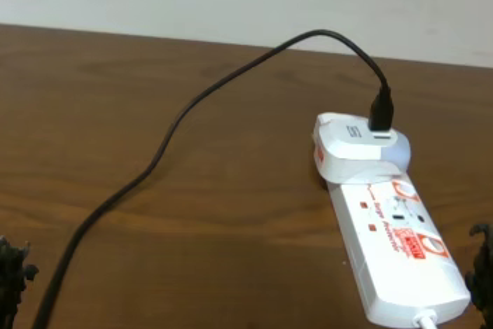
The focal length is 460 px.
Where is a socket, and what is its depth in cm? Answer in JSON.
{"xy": [395, 244], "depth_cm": 29.9}
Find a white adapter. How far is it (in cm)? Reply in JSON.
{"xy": [353, 139], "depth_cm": 34.8}
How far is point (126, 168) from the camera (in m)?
0.376
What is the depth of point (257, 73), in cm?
54.8
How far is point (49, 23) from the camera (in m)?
0.607
